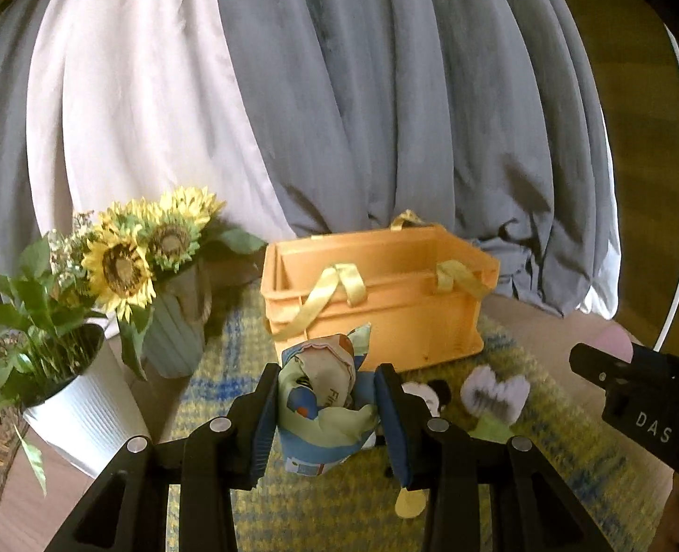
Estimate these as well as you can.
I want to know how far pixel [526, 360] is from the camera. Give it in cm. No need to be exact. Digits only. 35
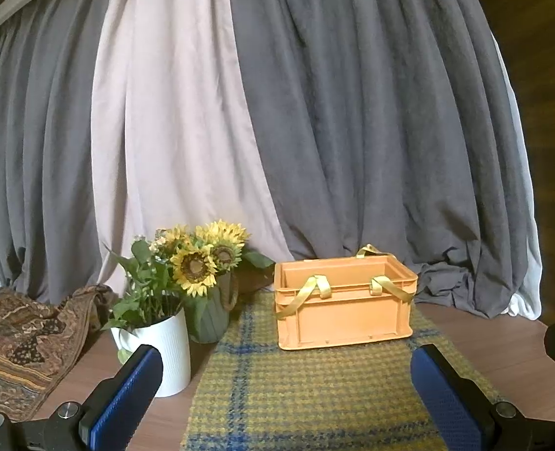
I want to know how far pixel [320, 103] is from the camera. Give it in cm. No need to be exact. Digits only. 68
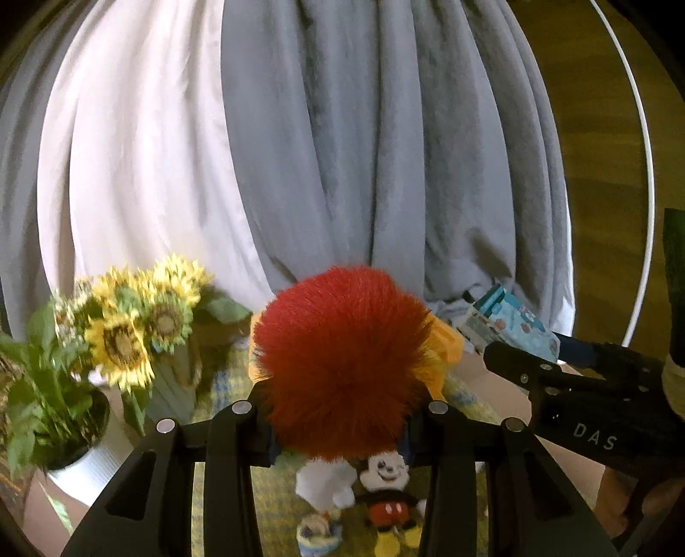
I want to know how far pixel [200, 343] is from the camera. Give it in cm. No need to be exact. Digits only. 49
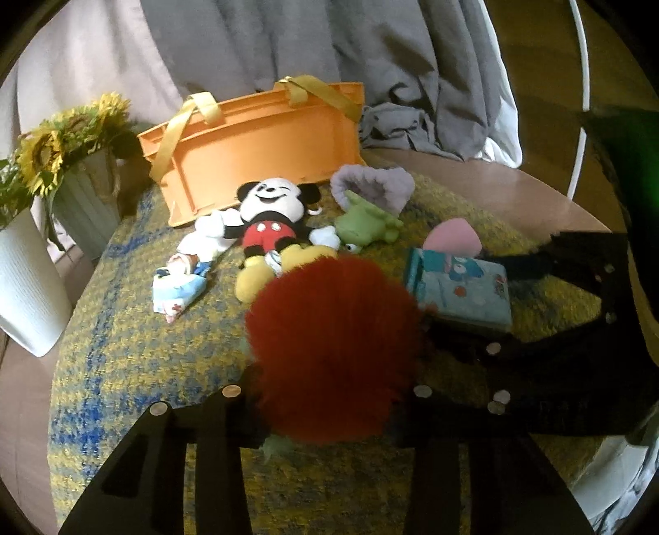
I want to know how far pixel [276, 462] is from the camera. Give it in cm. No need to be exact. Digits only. 10
